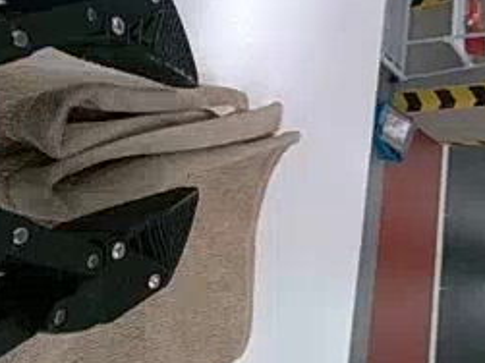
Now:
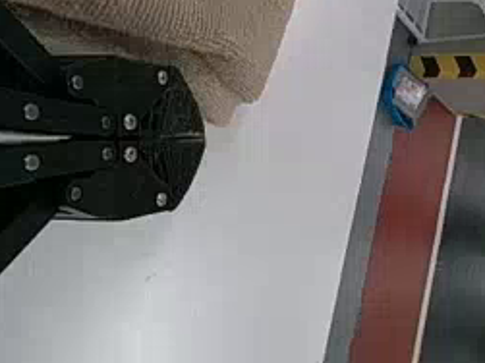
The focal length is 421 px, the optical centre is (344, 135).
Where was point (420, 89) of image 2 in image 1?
[405, 123]
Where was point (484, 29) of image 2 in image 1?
[457, 64]
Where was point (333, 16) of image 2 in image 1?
[332, 87]
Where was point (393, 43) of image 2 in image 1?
[375, 84]
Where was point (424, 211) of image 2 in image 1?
[422, 240]
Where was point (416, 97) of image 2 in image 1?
[402, 131]
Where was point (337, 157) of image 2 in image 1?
[344, 190]
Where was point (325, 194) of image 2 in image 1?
[339, 218]
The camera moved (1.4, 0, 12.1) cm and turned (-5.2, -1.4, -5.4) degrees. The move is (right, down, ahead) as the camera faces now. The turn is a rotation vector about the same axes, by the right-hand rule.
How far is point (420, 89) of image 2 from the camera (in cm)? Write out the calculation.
In image 1: (405, 123)
Lens distortion: small
Corrected for the turn = (405, 123) rotated by (5.2, 1.4, 5.4) degrees = (419, 91)
Shift in y = 91 - 89 = 2 px, too small to triangulate
Depth by eye ~ 203.3 cm
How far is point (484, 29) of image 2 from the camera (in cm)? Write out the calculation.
In image 1: (457, 64)
Lens distortion: small
Corrected for the turn = (457, 64) rotated by (5.2, 1.4, 5.4) degrees = (479, 35)
Shift in y = 35 - 29 = 6 px, too small to triangulate
Depth by eye ~ 199.1 cm
